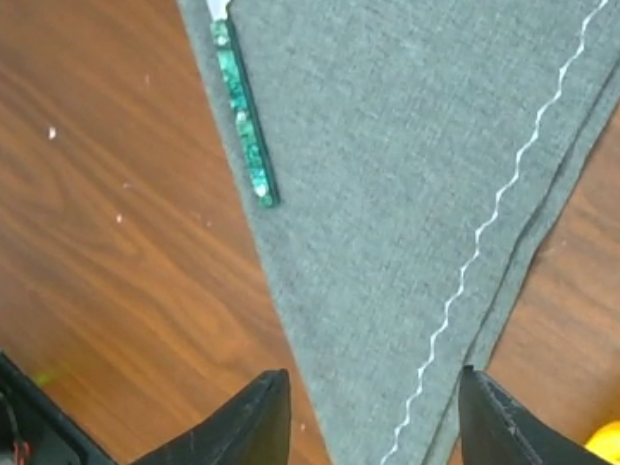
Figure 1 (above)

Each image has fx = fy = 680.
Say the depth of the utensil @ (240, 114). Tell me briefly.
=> The camera is 16.8 inches from the utensil @ (240, 114).
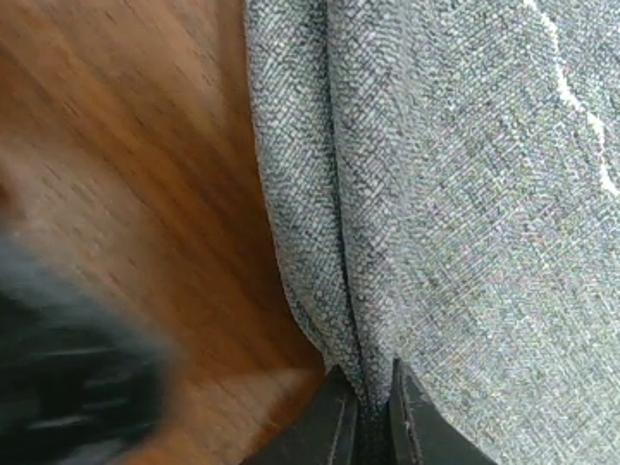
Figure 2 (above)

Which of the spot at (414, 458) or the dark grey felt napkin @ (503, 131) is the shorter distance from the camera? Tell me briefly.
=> The spot at (414, 458) is closest.
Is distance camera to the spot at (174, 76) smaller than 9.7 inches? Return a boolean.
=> True
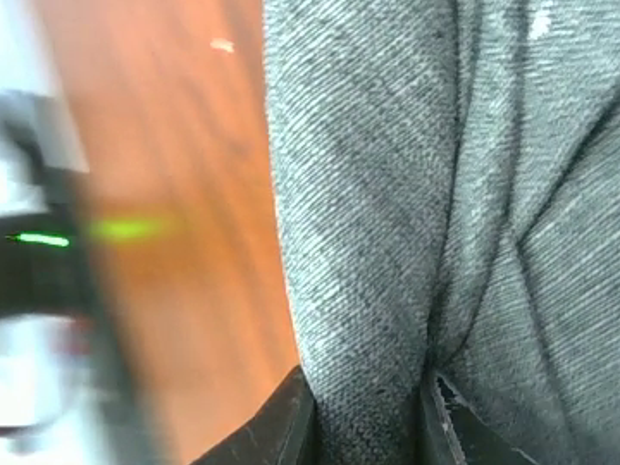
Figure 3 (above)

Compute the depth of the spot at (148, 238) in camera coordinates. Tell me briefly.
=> Roughly 12.6 inches.
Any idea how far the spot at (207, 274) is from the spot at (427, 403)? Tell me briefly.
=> ~6.2 inches
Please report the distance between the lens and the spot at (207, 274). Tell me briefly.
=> The depth is 10.4 inches.
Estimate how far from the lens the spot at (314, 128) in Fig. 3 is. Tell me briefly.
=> 4.7 inches or so.
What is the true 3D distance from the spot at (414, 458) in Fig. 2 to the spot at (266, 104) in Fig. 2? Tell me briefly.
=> Somewhere around 2.7 inches.
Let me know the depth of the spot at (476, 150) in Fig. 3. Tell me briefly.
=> Maybe 4.7 inches.
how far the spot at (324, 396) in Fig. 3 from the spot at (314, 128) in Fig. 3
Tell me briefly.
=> approx 1.9 inches
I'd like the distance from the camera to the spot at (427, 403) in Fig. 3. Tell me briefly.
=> I'd estimate 4.7 inches.
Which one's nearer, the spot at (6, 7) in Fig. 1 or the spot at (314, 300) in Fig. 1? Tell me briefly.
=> Pretty sure it's the spot at (314, 300) in Fig. 1.
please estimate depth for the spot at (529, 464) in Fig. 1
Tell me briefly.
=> Roughly 3.4 inches from the viewpoint.
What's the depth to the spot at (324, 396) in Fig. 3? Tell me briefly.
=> Somewhere near 4.9 inches.
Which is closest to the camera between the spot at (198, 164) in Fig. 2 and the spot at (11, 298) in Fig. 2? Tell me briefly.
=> The spot at (11, 298) in Fig. 2 is nearer the lens.
